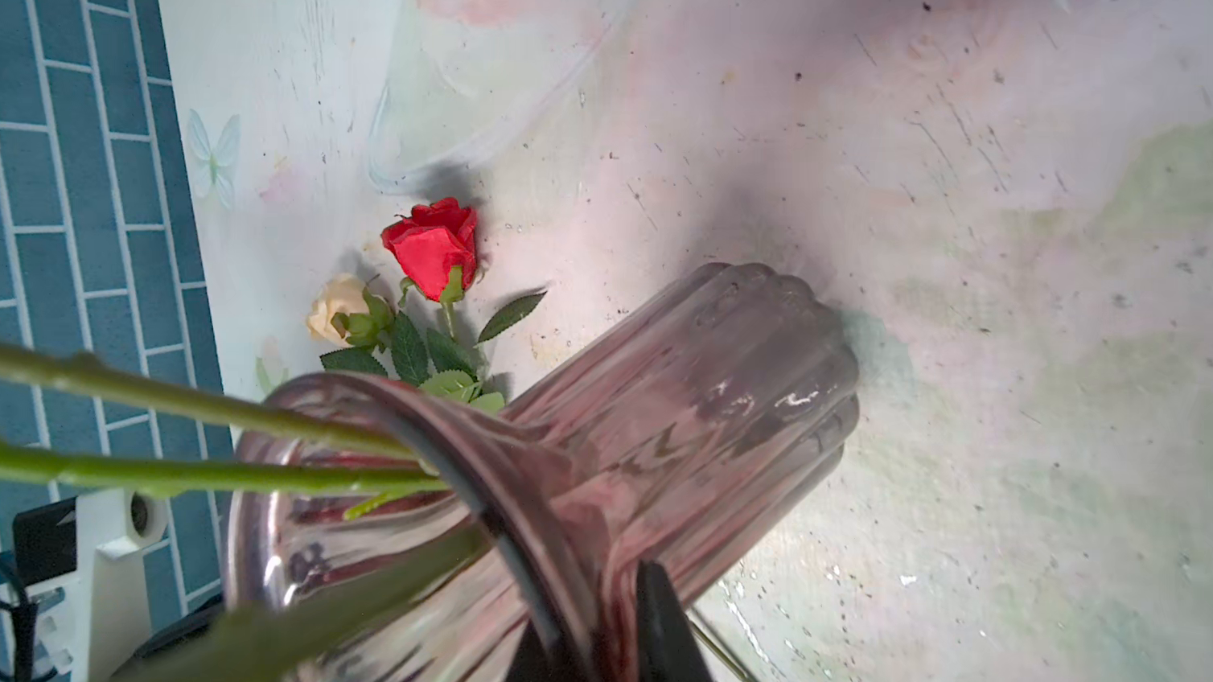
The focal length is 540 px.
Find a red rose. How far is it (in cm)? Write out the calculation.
Location: (428, 240)
Edge pixels: (413, 207), (471, 283)
Size in pixels = √((471 − 413)² + (283 − 207)²) = 96 px
True size ≈ 5.7 cm
Distance = focal length × true size ÷ size in pixels = 540 × 5.7 ÷ 96 = 32.1 cm
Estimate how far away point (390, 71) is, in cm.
39.3
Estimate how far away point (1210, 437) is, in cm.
18.8
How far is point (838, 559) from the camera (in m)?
0.259
